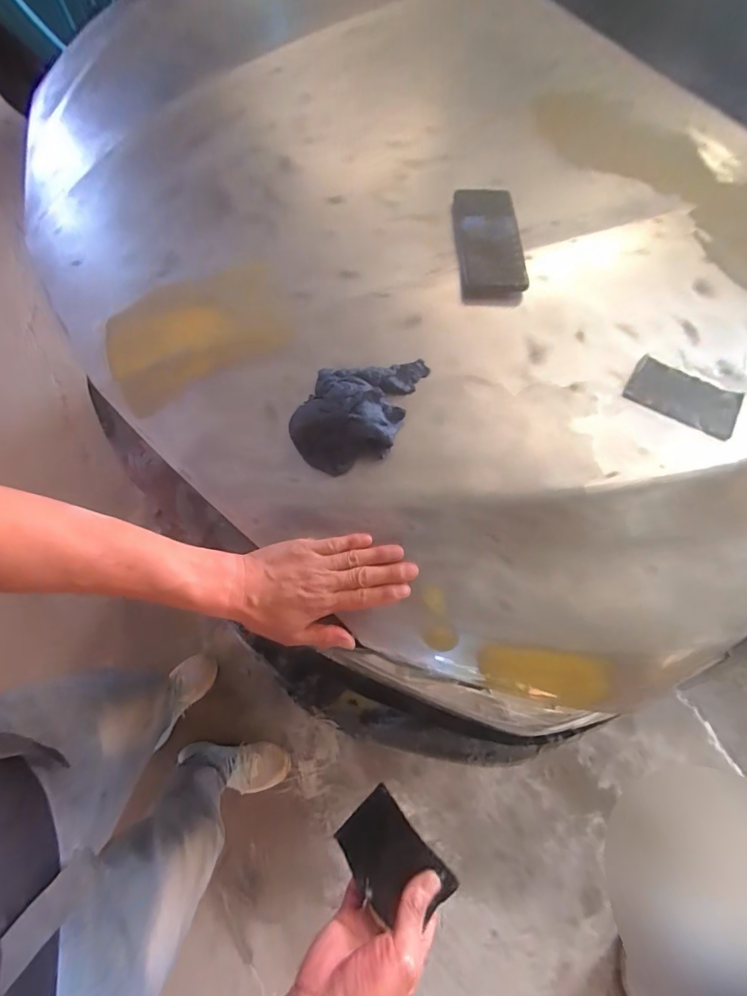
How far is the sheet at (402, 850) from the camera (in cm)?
41.5
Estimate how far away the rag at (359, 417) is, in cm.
47.7
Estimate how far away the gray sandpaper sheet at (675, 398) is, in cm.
49.4
